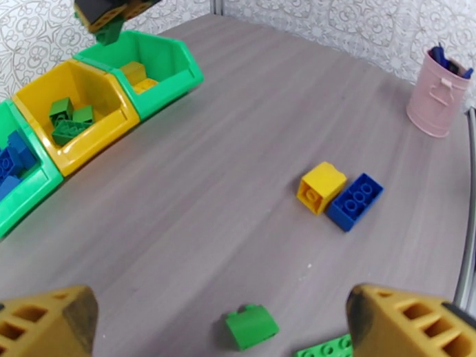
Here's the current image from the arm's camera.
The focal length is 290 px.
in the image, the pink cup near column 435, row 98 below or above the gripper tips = Above.
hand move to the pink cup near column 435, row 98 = 33 centimetres right, then 3 centimetres up, then 27 centimetres forward.
